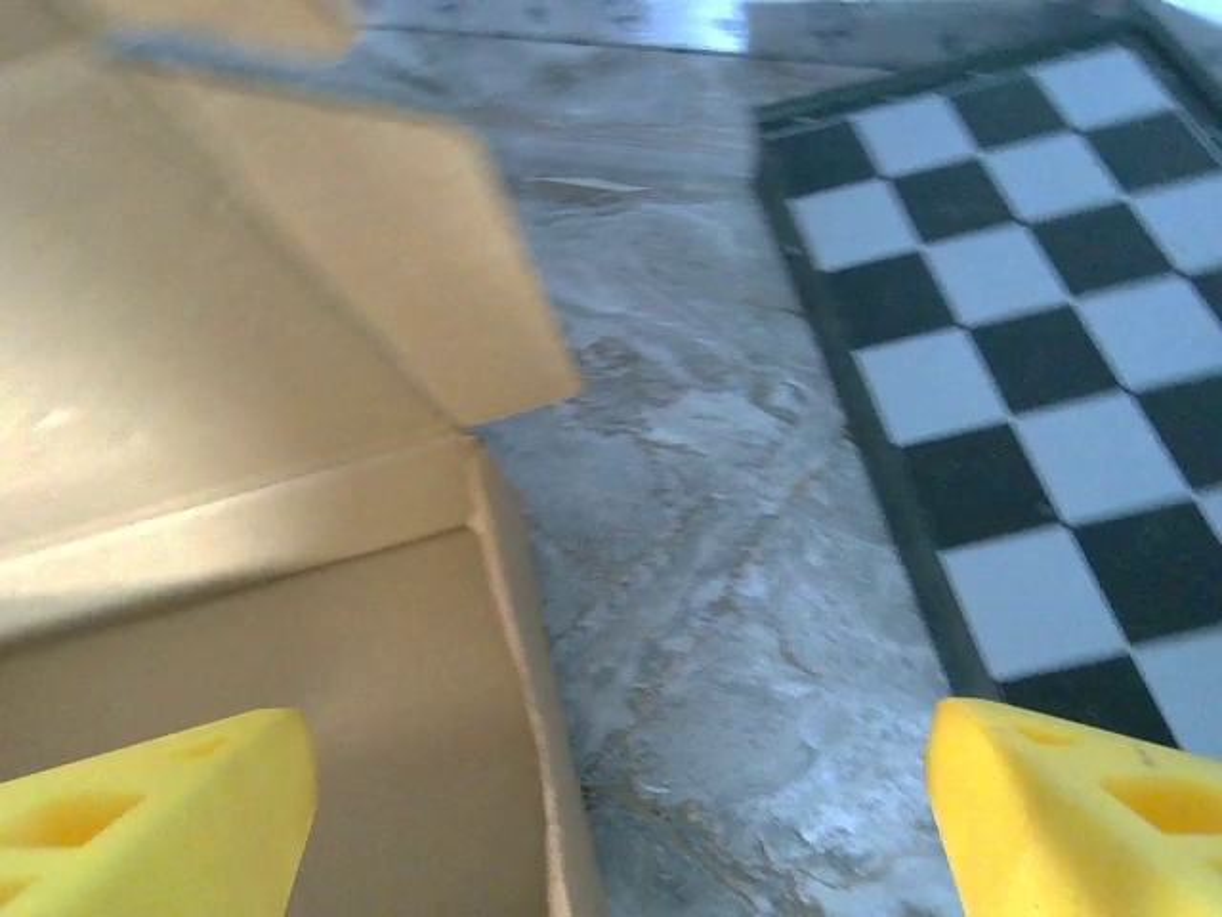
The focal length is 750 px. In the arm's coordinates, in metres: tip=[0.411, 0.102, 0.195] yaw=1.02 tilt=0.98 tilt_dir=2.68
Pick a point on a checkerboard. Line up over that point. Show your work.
Checkerboard: pixel (999, 224)
Where the gripper would land: (696, 838)
Offset right in the picture ≈ 0.134 m
Offset up in the picture ≈ 0.206 m
Picture right, in the arm's axes = (cos(yaw), sin(yaw)) = (cos(1.02), sin(1.02)) = (0.523, 0.852)
Picture up, in the arm's axes = (-sin(yaw), cos(yaw)) = (-0.852, 0.523)
Move = offset right × picture right + offset up × picture up = 0.134 × (0.523, 0.852) + 0.206 × (-0.852, 0.523) = (-0.105, 0.222) m
Goal = tip + move = (0.411, 0.102) + (-0.105, 0.222) = (0.306, 0.324) m
Distance to move = √((-0.105)² + 0.222²) = 0.246 m
Lined up already (within 0.02 m)? 0.246 ≥ 0.02, so no
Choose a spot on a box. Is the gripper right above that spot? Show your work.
Box: pixel (270, 304)
Where the gripper would land: (696, 838)
Offset right in the picture ≈ -0.081 m
Offset up in the picture ≈ 0.101 m
Picture right, in the arm's axes = (cos(yaw), sin(yaw)) = (cos(1.02), sin(1.02)) = (0.523, 0.852)
Picture up, in the arm's axes = (-sin(yaw), cos(yaw)) = (-0.852, 0.523)
Move = offset right × picture right + offset up × picture up = -0.081 × (0.523, 0.852) + 0.101 × (-0.852, 0.523) = (-0.128, -0.016) m
Goal = tip + move = (0.411, 0.102) + (-0.128, -0.016) = (0.283, 0.086) m
Distance to move = √((-0.128)² + (-0.016)²) = 0.129 m
Lined up (within 0.02 m)? 0.129 ≥ 0.02, so no
